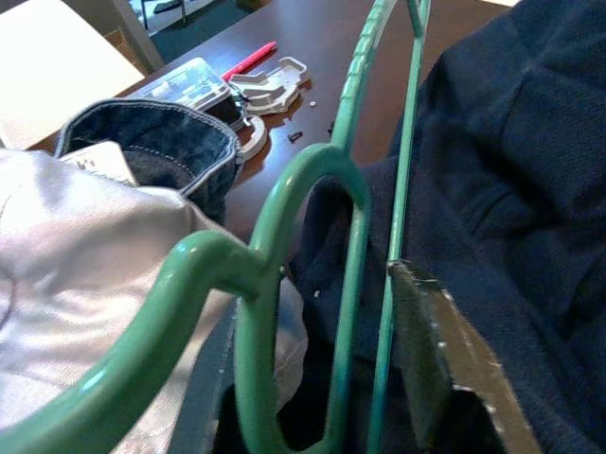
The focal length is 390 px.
What's the depth of the spot at pixel (325, 56) in this frame?

0.446 m.

Camera-to-spot at pixel (222, 429) range?

0.066 m.

Estimate how far from the lens the spot at pixel (463, 332) is.

0.075 m.

Let me know the depth of the spot at pixel (45, 99).

0.814 m.

Compute the depth of the spot at pixel (193, 375) in camera coordinates.

0.072 m.

Looking at this photo, is the spot at pixel (197, 375) or the spot at pixel (208, 173) farther from where the picture was taken?

The spot at pixel (208, 173).

How far do you reckon the spot at pixel (197, 375) is from the spot at pixel (208, 173)?

0.158 m.

